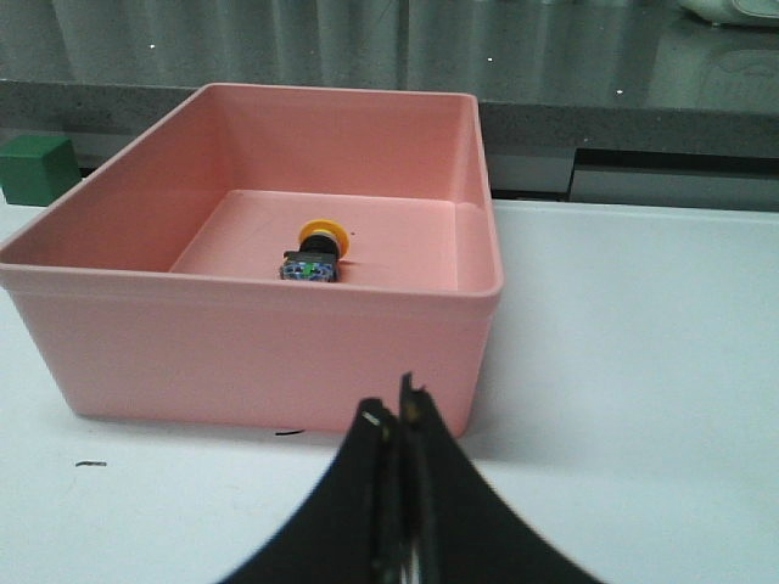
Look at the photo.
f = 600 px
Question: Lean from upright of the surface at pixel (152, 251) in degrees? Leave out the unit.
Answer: 2

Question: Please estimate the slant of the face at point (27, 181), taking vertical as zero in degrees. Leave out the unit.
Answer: 2

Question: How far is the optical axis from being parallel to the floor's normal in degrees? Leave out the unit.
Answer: 56

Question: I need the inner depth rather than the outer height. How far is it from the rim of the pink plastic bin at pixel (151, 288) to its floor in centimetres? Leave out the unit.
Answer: 10.1

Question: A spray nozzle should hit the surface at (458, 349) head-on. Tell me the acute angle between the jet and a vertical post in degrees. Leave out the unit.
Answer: 85

